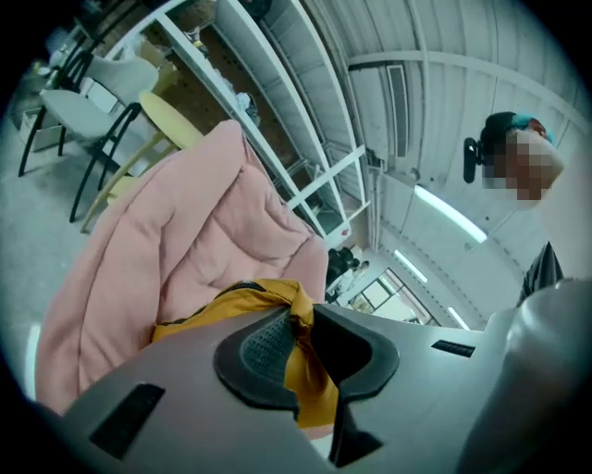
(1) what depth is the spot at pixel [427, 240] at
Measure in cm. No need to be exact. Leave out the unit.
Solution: 255
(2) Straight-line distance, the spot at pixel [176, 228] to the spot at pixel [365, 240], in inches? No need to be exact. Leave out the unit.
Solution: 213
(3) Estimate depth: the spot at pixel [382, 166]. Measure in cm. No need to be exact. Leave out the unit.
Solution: 207
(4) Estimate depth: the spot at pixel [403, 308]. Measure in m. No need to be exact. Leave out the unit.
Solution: 4.10
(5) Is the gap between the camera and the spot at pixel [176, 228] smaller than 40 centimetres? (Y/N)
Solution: Y.
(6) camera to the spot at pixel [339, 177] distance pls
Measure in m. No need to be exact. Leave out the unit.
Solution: 2.27
